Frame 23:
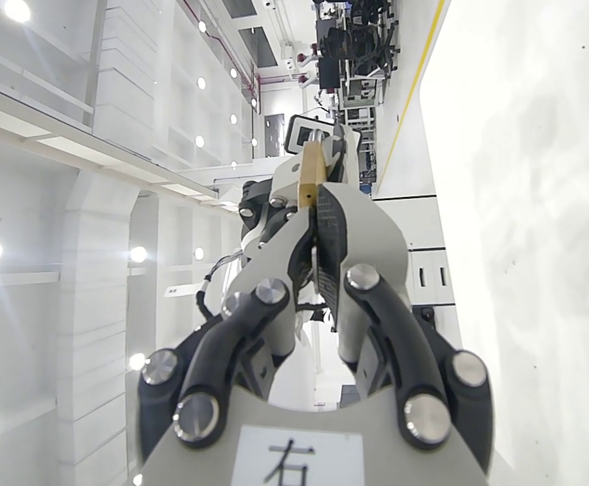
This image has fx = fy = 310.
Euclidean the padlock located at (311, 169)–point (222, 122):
6.49 meters.
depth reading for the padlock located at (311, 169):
0.13 meters.
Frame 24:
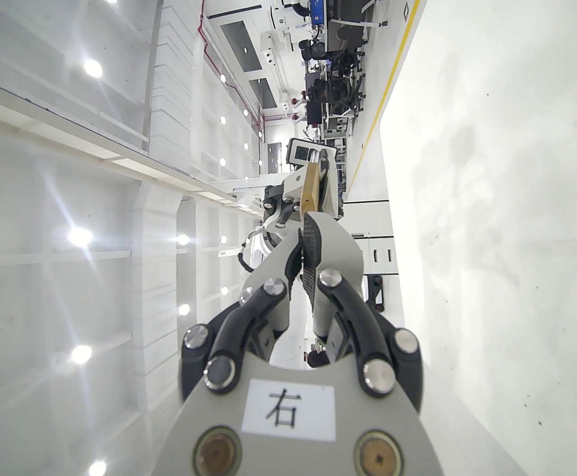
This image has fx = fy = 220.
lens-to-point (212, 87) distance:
4.97 meters.
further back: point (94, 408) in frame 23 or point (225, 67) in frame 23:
Point (225, 67) in frame 23.
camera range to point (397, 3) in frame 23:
3.37 meters.
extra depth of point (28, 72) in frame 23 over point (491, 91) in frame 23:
2.65 meters.
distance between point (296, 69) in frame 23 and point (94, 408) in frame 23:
6.33 meters.
